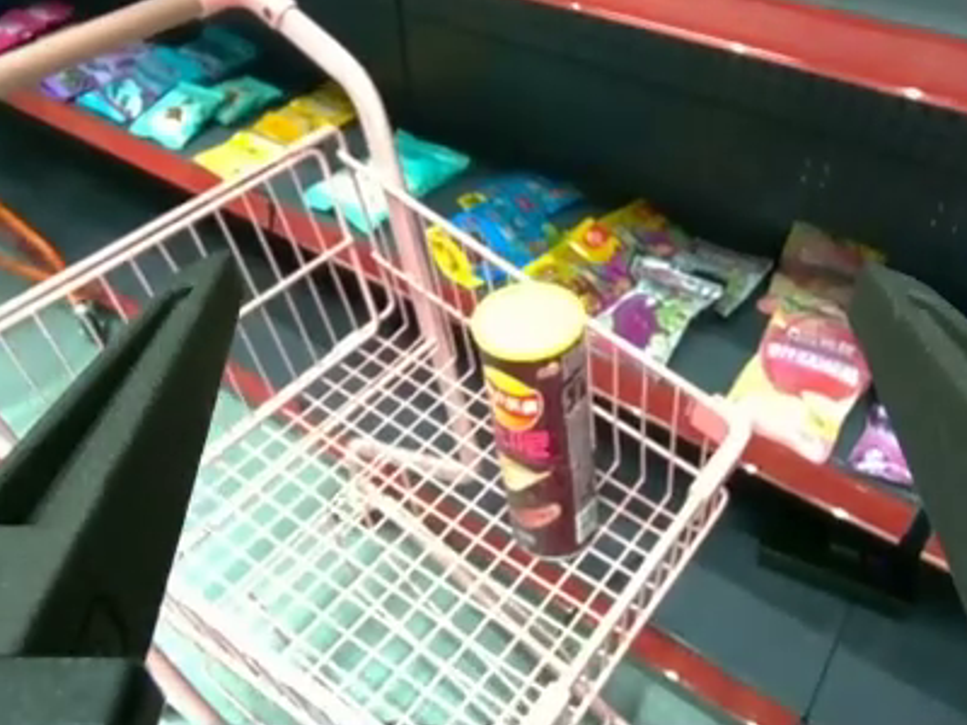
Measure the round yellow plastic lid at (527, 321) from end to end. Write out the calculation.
Actual span ≈ 6.7 cm
Edge pixels: (472, 321), (583, 321)
Span in pixels = 583 − 472 = 111 px
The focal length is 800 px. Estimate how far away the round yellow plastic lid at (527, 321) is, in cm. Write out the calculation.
Depth = focal length × actual span ÷ span in pixels = 800 × 6.7 ÷ 111 = 48.3 cm
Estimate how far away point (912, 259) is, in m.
0.905
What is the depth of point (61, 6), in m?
1.553
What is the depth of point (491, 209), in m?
1.000
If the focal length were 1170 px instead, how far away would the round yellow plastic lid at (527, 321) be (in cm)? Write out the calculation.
Depth = focal length × actual span ÷ span in pixels = 1170 × 6.7 ÷ 111 = 70.6 cm
